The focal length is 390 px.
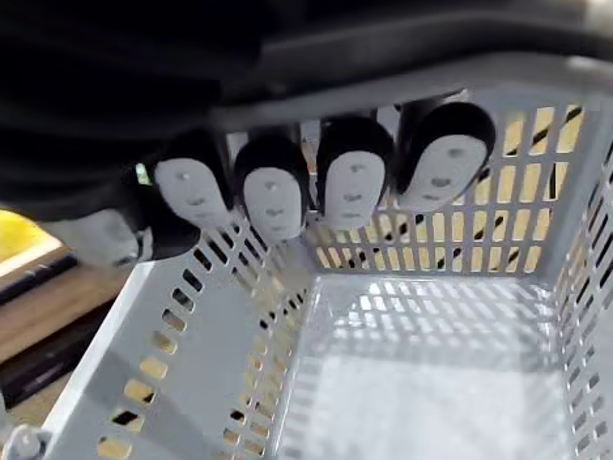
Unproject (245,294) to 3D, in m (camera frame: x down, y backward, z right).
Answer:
(0.047, -0.285, -0.045)

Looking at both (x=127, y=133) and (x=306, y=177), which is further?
(x=306, y=177)

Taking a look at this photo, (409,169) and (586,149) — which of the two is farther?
(586,149)

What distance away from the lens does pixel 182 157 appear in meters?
0.072

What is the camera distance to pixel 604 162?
22.2cm

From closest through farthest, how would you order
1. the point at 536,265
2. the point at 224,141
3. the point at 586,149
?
1. the point at 224,141
2. the point at 586,149
3. the point at 536,265

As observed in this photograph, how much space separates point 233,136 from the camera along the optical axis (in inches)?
3.14

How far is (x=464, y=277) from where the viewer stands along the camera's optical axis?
1.152 feet

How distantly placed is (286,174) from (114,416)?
0.551ft

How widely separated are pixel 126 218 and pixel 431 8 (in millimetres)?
67

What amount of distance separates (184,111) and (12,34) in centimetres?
2.4

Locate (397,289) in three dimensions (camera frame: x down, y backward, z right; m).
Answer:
(0.054, -0.361, 0.082)

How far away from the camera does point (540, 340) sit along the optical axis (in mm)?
309

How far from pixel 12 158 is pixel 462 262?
358 millimetres

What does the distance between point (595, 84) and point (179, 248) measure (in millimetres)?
86

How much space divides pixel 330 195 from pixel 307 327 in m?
0.288

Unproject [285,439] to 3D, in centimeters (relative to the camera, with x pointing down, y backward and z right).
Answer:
(16.5, -30.5, -1.7)

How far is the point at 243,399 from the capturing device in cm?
27.8

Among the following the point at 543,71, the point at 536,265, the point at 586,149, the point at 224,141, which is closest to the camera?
the point at 543,71

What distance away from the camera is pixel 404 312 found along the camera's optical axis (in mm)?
348

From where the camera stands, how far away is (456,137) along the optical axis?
0.073 metres

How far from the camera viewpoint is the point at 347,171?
81 millimetres
